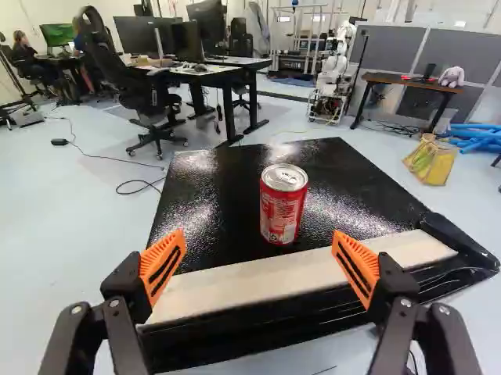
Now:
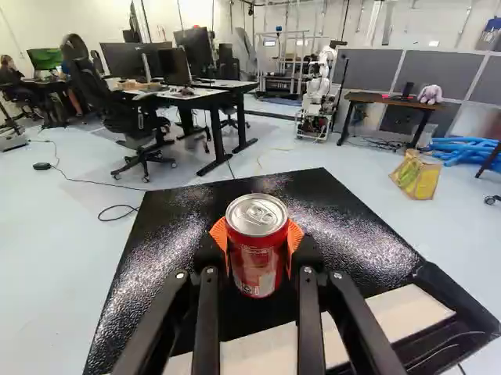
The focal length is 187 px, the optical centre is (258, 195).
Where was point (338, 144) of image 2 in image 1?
[352, 127]
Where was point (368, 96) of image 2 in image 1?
[386, 77]
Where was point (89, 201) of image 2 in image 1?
[107, 176]
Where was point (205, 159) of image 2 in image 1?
[216, 139]
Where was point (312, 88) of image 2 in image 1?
[328, 67]
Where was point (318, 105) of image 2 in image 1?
[334, 85]
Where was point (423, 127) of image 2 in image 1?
[441, 112]
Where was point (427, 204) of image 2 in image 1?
[439, 189]
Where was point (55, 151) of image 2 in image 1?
[70, 128]
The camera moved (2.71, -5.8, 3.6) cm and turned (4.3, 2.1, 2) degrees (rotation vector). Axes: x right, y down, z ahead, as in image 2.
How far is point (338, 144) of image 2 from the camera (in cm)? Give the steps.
Match in image 1: (352, 127)
Lens distortion: small
Without the rotation = (352, 127) rotated by (-4.3, -2.1, -2) degrees = (339, 141)
Parallax in y = 141 - 144 = -3 px, too small to triangulate
Depth by eye ~ 279.2 cm
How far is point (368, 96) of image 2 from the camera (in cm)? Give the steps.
Match in image 1: (386, 77)
Lens distortion: small
Without the rotation = (386, 77) rotated by (-4.3, -2.1, -2) degrees = (367, 94)
Parallax in y = 94 - 96 = -2 px, too small to triangulate
Depth by eye ~ 250.6 cm
